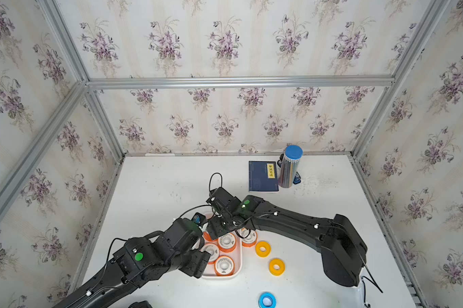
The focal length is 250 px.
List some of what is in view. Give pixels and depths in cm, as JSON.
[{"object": "blue sealing tape roll", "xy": [267, 302], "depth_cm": 80.0}, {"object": "silver cylinder blue lid", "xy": [289, 169], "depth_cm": 100.9}, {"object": "dark blue booklet", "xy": [262, 175], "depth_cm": 114.0}]
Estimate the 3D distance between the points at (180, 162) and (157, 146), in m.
0.145
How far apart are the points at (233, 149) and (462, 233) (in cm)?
90.7
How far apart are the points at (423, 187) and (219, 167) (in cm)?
81.2
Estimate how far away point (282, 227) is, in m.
0.564
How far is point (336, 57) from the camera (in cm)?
93.2
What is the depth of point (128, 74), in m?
0.960
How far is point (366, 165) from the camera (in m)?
1.219
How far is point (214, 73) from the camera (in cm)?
97.2
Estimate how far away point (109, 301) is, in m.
0.440
